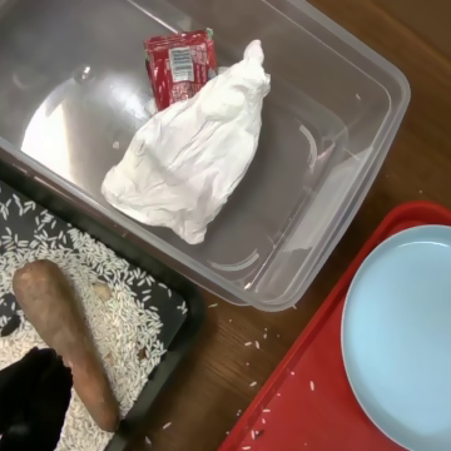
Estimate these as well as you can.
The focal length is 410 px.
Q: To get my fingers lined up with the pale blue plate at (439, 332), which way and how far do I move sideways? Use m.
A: right: 0.152 m
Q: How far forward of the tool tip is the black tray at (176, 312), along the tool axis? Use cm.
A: about 17.8 cm
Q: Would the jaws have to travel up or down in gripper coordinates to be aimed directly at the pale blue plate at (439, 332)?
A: down
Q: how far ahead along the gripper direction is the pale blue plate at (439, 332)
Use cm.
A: about 20.4 cm
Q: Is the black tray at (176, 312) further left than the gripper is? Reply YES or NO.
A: YES
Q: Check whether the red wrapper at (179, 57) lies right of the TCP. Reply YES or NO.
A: NO
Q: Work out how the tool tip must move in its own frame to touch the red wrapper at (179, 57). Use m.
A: left: 0.066 m, up: 0.052 m, forward: 0.273 m
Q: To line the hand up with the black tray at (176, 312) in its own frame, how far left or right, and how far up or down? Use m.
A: left: 0.066 m, down: 0.122 m
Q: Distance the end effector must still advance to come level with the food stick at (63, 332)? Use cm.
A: about 13.7 cm
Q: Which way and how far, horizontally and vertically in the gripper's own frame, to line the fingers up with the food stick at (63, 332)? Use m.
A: left: 0.131 m, down: 0.107 m
